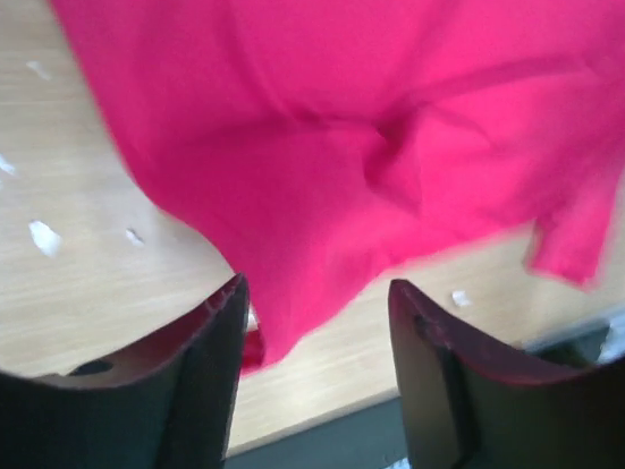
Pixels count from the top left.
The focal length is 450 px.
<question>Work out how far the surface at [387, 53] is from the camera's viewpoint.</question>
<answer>29.5 centimeters</answer>
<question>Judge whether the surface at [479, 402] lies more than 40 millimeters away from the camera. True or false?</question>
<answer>True</answer>
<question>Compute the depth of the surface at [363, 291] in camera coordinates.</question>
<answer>37.2 centimeters</answer>
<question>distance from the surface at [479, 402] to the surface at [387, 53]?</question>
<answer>27.3 centimeters</answer>
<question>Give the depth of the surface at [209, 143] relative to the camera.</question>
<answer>27.1 centimeters</answer>
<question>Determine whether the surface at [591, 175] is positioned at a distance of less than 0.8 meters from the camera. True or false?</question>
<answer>True</answer>
